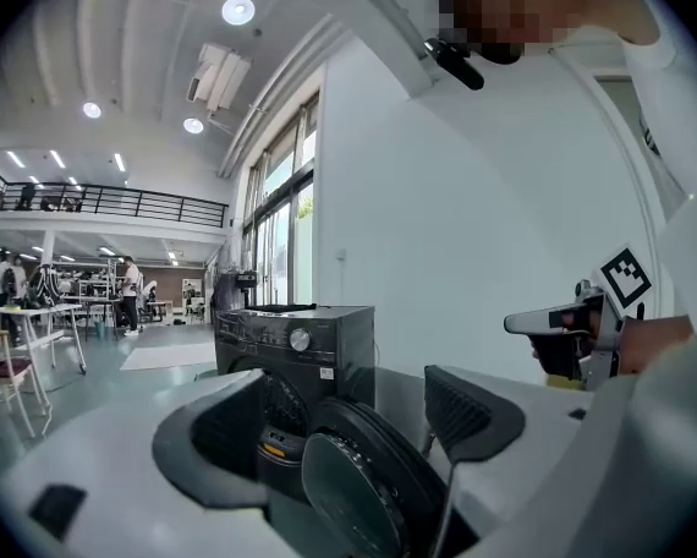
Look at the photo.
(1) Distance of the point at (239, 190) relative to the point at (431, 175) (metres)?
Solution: 5.09
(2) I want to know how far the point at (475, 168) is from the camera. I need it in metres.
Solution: 0.82
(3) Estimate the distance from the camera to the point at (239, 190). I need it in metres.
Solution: 4.29
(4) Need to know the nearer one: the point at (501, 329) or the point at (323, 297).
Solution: point at (501, 329)
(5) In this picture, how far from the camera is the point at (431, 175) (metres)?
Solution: 1.00
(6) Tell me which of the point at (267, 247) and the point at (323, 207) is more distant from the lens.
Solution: point at (267, 247)
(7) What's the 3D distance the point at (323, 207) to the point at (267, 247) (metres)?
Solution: 1.95
